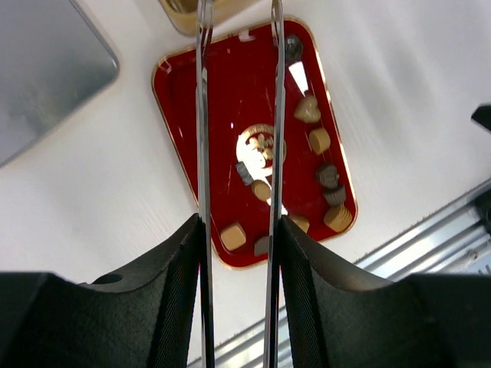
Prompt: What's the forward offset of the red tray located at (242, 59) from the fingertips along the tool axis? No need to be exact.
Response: about 22 centimetres

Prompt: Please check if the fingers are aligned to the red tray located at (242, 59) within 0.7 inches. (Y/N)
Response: N

